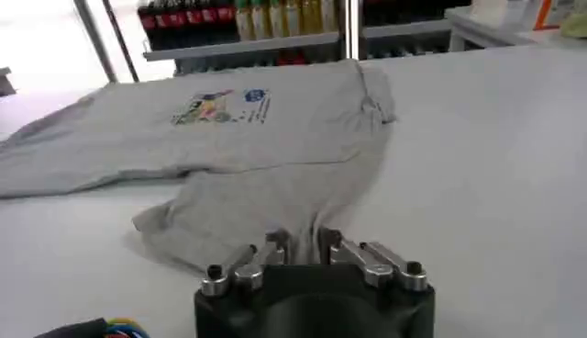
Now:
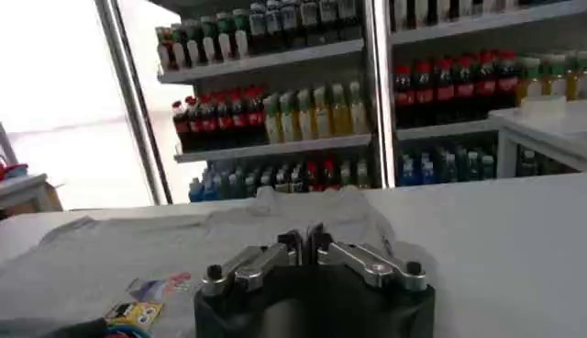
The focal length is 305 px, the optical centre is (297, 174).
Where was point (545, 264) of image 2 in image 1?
[448, 94]
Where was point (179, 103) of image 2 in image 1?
out of view
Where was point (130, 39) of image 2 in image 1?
out of view
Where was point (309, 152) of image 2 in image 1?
[279, 51]
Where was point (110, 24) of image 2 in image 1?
out of view
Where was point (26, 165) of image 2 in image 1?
out of view
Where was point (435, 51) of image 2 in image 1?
out of view
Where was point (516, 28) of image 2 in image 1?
out of view
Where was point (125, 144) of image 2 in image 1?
[79, 45]
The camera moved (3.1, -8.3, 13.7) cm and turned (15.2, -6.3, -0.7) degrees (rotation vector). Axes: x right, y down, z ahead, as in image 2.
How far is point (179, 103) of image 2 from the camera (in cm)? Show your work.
In image 1: out of view, so can't triangulate
Estimated depth ≈ 139.4 cm
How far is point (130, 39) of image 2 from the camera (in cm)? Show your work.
In image 1: out of view, so can't triangulate
Estimated depth ≈ 195.3 cm
